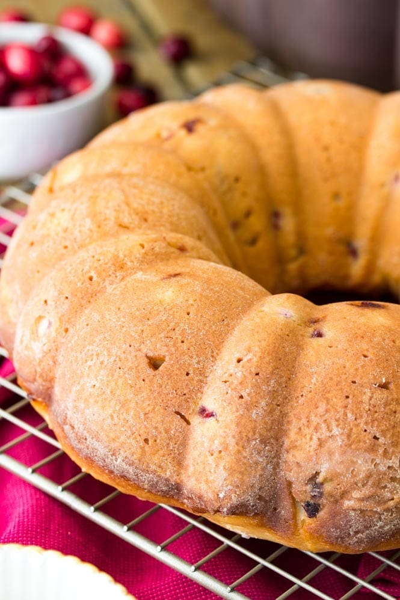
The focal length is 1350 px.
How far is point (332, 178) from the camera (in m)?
0.427
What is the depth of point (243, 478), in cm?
34.6
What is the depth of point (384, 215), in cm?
42.8
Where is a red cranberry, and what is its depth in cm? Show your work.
Pixel: (23, 63)
Opposite edges: (6, 45), (39, 80)
Apparent size = √((39 - 6)² + (80 - 45)²) = 48 px
Actual size ≈ 1.9 cm
Distance = focal length · actual size / apparent size = 1350 · 1.9 / 48 = 53.4 cm
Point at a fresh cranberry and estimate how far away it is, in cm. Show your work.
Pixel: (132, 100)
Opposite edges: (116, 106), (150, 89)
Apparent size = √((150 - 116)² + (106 - 89)²) = 38 px
Actual size ≈ 1.6 cm
Distance = focal length · actual size / apparent size = 1350 · 1.6 / 38 = 56.8 cm
